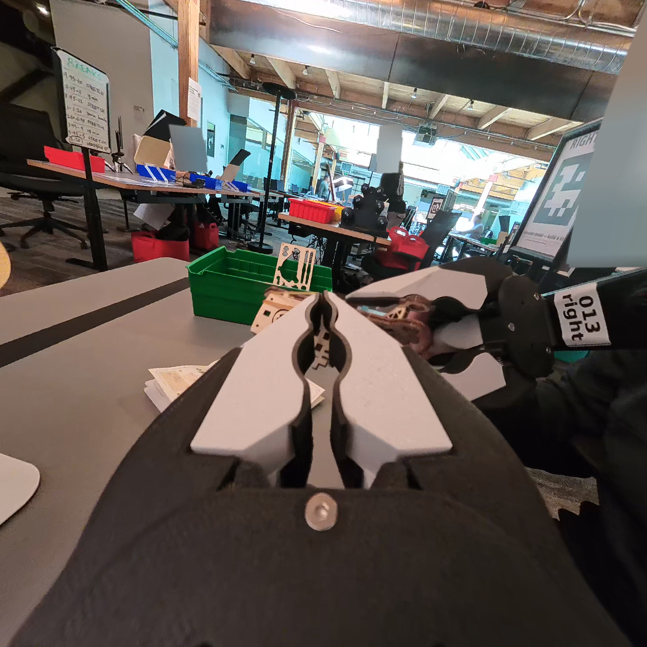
Operator: Which of these is closer to the viewer: the point at 129,267 or the point at 74,555?
Robot: the point at 74,555
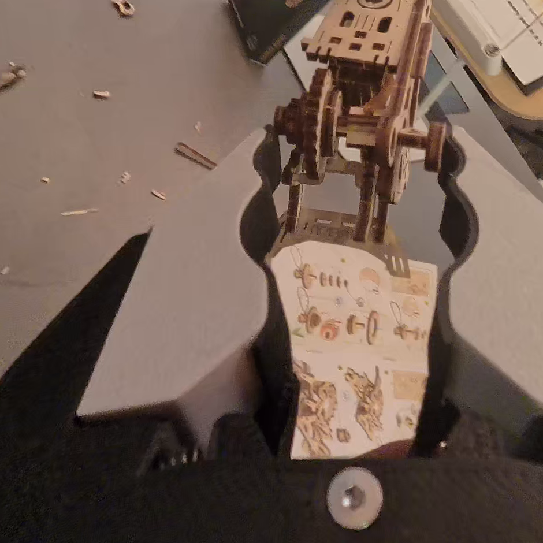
Operator: Which of these is closer to the viewer: the point at 530,233 or the point at 247,52?
Robot: the point at 530,233
